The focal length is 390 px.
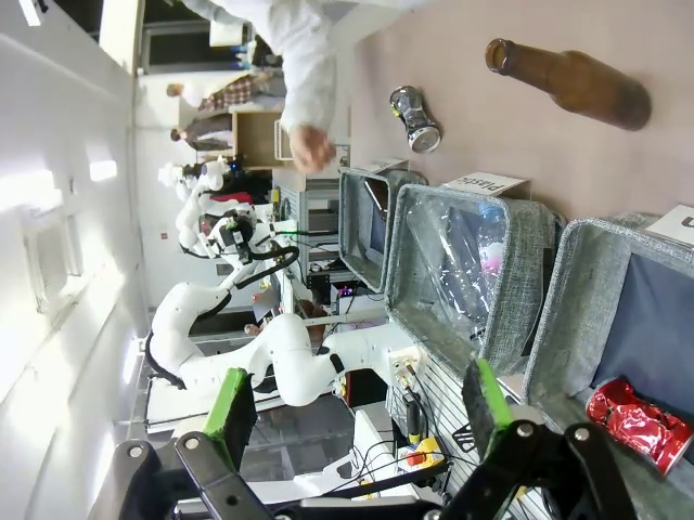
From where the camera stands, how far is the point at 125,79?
4.538 m

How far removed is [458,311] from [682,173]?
16.41 inches

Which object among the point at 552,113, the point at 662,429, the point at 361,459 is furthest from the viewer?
the point at 361,459

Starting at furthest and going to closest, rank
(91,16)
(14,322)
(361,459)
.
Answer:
1. (91,16)
2. (14,322)
3. (361,459)

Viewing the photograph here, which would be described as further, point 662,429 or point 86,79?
point 86,79

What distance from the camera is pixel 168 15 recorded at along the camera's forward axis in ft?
15.528

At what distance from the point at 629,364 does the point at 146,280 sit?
620.9 centimetres

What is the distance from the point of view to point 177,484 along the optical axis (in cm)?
9.1

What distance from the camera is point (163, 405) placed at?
3.621 m

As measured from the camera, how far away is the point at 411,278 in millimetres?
687

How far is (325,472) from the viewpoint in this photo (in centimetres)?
119.0

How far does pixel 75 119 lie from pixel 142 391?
2.966 meters

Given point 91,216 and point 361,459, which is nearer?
point 361,459

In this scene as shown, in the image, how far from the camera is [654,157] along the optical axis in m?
0.286

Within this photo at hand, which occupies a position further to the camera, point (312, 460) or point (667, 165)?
point (312, 460)

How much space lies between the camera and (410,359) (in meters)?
1.036

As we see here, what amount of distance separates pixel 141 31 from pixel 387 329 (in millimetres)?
6142

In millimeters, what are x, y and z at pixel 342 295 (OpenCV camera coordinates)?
(-36, 187, 2625)

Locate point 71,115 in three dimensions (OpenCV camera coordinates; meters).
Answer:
(-2.529, -1.390, 2.781)

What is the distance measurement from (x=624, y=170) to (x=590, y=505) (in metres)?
0.375

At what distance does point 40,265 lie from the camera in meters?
2.140

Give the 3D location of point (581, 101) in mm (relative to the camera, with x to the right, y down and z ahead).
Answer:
(186, -132, 255)

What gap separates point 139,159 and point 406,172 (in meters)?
5.640
